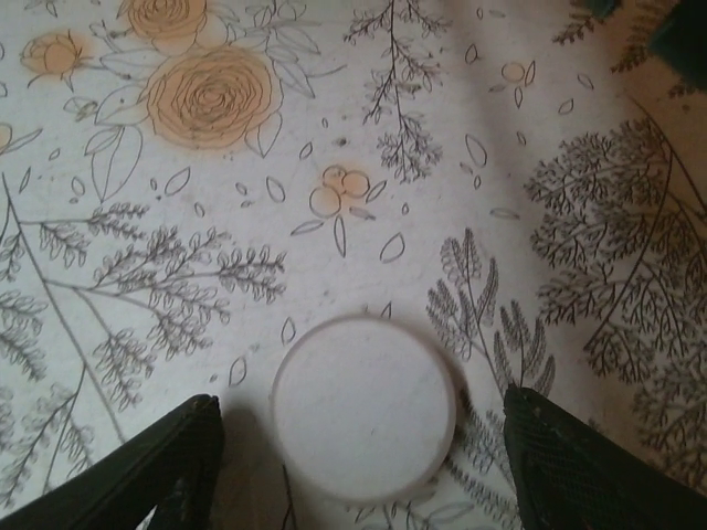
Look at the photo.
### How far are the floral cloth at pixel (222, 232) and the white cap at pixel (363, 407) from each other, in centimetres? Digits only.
5.8

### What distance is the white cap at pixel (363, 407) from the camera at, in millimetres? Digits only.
98

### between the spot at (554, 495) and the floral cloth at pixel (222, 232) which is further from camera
floral cloth at pixel (222, 232)

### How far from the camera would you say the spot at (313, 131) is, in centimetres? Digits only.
12.5

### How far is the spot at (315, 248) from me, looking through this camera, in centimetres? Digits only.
11.2

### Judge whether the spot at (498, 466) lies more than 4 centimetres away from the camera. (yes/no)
yes

